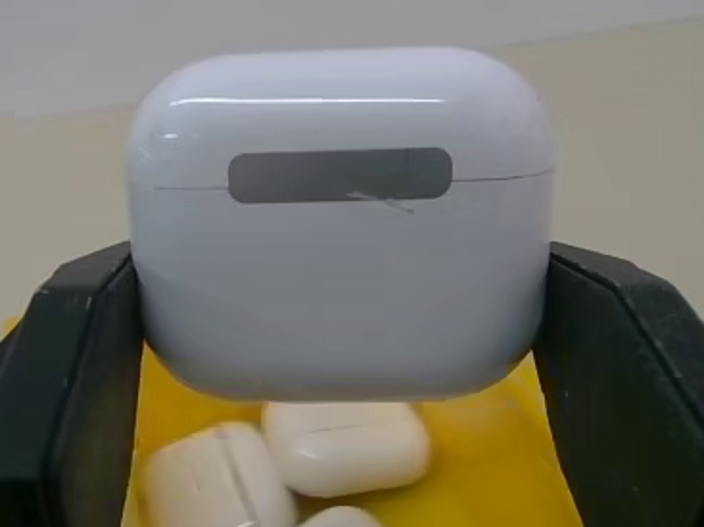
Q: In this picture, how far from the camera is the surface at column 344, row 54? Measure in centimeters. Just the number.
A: 8.4
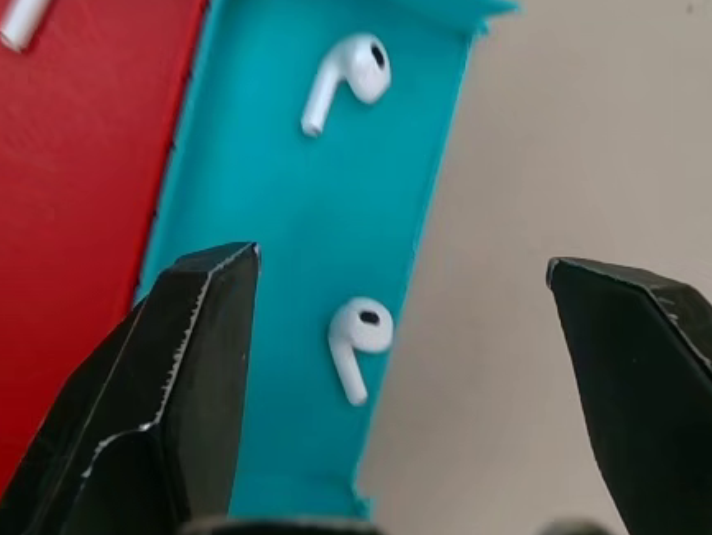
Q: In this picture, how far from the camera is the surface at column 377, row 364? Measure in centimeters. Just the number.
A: 19.7
